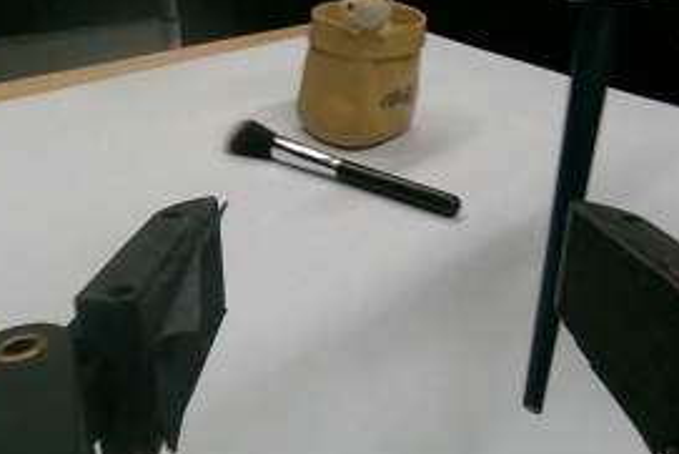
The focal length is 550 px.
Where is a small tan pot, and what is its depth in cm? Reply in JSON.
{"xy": [359, 94], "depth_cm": 33.6}
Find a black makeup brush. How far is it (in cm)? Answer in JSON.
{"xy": [254, 141], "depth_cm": 33.6}
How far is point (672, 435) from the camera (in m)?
0.072
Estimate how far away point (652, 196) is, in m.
0.329
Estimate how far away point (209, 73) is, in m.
0.473
